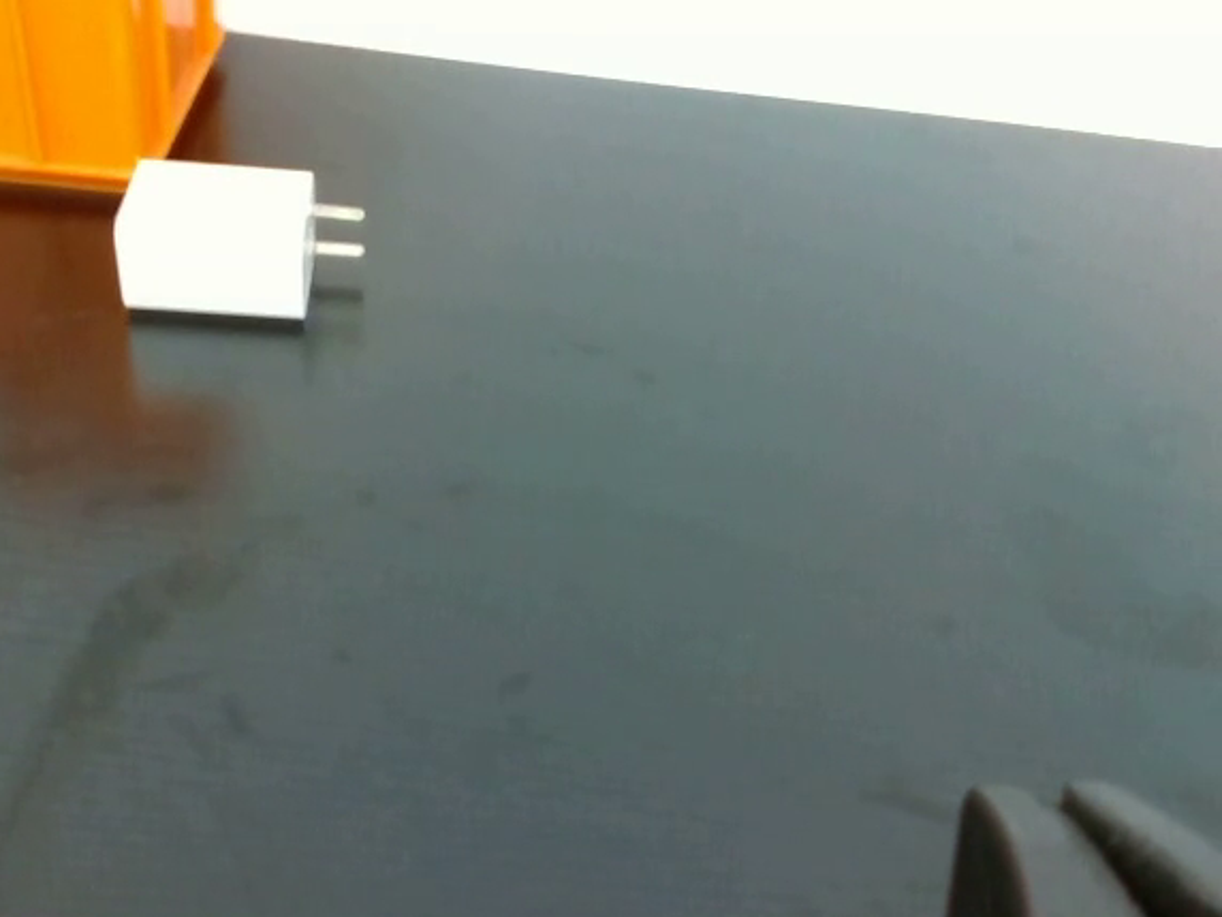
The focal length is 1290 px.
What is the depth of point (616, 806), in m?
0.265
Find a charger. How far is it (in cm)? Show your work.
Pixel: (214, 242)
Edges: (113, 231), (364, 255)
Span in the image = √((364 - 113)² + (255 - 231)²) = 252 px
Real span ≈ 7.6 cm
Distance from the camera = focal length × real span / span in the image = 1290 × 7.6 / 252 = 38.9 cm
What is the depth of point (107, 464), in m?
0.331
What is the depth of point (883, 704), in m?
0.294
